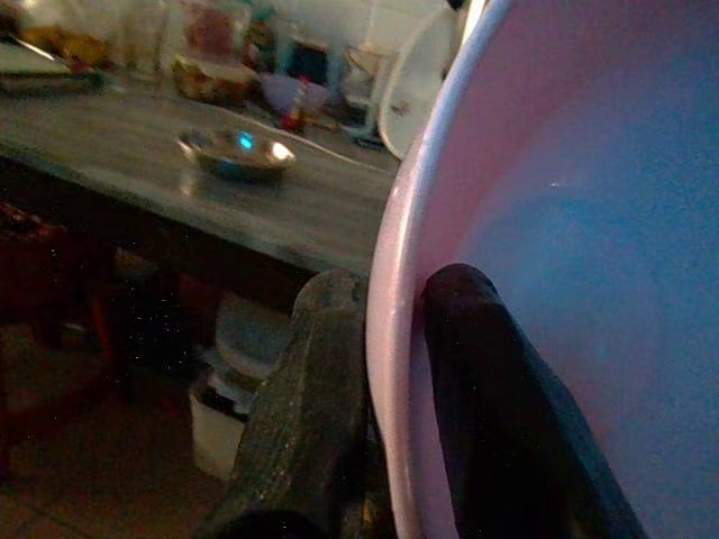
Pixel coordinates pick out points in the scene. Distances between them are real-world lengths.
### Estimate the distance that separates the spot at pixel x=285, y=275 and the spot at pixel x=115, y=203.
Best guess: 18.1cm.

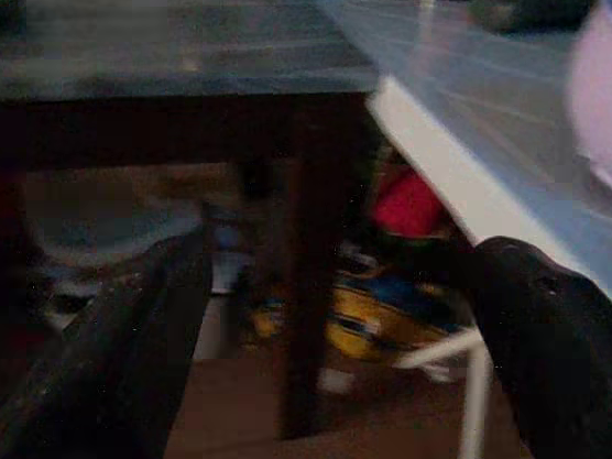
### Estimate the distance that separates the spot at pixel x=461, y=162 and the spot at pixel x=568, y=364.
Best guess: 21.3cm.

